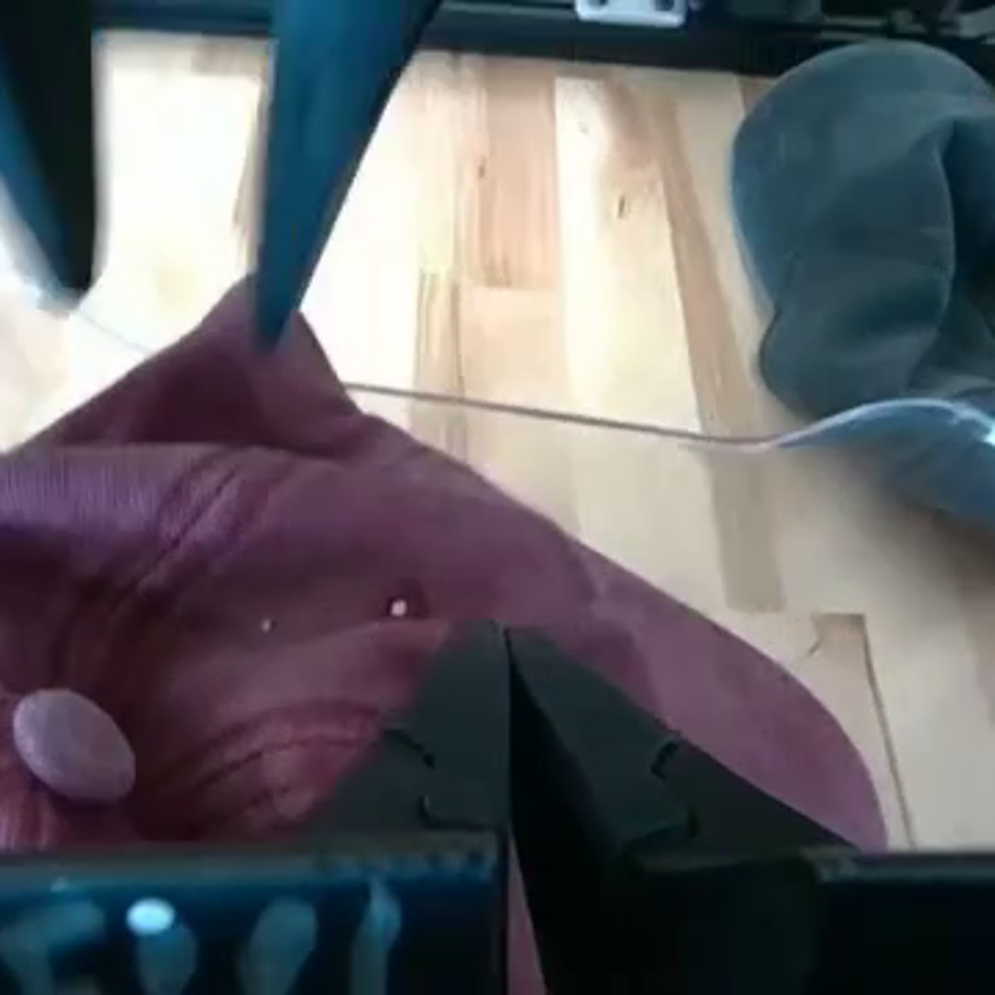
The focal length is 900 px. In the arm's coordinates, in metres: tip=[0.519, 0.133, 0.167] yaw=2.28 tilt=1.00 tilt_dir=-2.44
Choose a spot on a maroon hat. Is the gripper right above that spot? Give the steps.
Maroon hat: at (156, 595)
Going straight down, the gripper lands at: (463, 936)
Error right in the image ~ -0.050 m
Error up in the image ~ 0.017 m
Image right, in the arm's axes = (cos(yaw), sin(yaw)) = (cos(2.28), sin(2.28)) = (-0.651, 0.759)
Image up, in the arm's axes = (-sin(yaw), cos(yaw)) = (-0.759, -0.651)
Move = error right * image right + error up * image up = -0.050 * (-0.651, 0.759) + 0.017 * (-0.759, -0.651) = (0.020, -0.049) m
Target = tip + move = (0.519, 0.133) + (0.020, -0.049) = (0.539, 0.084) m
Distance to move = sqrt(0.020**2 + (-0.049)**2) = 0.053 m
Lined up (within 0.02 m)? 0.053 >= 0.02, so no
